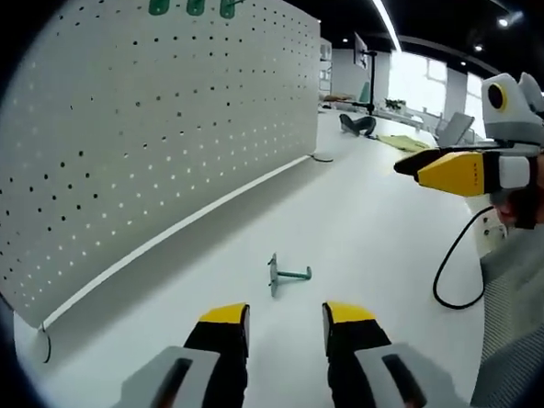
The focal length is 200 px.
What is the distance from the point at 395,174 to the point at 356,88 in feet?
16.10

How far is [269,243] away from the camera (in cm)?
23.1

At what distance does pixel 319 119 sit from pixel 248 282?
1107 millimetres

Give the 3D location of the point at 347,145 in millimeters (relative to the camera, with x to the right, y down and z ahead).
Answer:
(247, -195, 587)

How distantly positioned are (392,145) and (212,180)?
68.7cm

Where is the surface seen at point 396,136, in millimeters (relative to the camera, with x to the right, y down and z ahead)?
(573, -324, 732)

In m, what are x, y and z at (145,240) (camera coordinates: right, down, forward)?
(-0.171, 0.046, 0.218)

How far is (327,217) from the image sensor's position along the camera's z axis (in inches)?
10.65

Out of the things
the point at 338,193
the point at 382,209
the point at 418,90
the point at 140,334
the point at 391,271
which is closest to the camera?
the point at 140,334

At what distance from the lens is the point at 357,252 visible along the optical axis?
211 mm

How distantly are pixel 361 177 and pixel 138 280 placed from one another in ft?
1.41

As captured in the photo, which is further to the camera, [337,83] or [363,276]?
[337,83]

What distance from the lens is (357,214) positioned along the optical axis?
27.4cm

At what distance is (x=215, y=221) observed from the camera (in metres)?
0.27

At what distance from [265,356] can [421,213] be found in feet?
1.07

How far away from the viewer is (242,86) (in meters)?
0.25

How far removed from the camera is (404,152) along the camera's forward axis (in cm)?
57.8

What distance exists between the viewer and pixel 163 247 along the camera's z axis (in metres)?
0.23

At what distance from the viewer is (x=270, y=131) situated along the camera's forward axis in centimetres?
33.9

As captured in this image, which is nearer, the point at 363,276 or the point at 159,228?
the point at 363,276

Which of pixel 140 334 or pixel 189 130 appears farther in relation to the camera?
pixel 189 130

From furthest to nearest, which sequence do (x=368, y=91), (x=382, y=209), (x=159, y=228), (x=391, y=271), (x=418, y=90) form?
(x=418, y=90) > (x=368, y=91) > (x=382, y=209) > (x=159, y=228) > (x=391, y=271)

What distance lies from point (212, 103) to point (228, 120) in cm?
3.9
